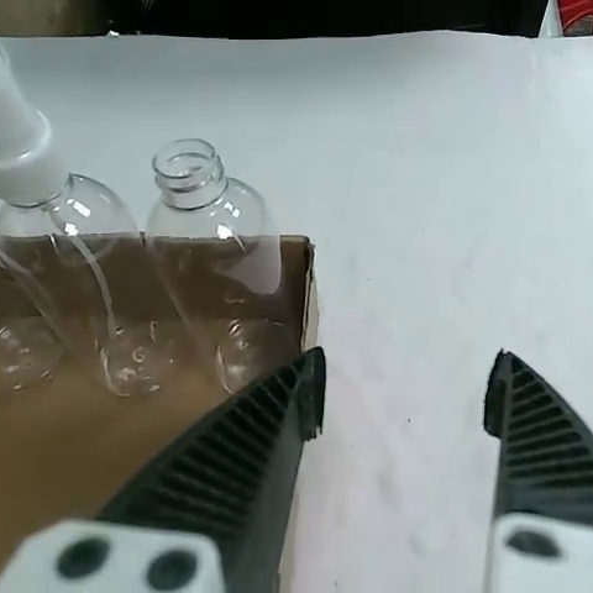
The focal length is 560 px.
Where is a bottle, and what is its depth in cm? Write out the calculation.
Pixel: (68, 240)
Endpoints: (0, 256), (98, 183)
Span in the image = √((98 - 0)² + (256 - 183)²) = 122 px
Physical span ≈ 3.9 cm
Distance = focal length × physical span / span in the image = 560 × 3.9 / 122 = 17.9 cm
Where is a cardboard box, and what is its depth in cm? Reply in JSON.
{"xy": [43, 454], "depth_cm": 22.9}
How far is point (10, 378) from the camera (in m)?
0.25
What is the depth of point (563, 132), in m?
0.34
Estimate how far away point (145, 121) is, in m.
0.37
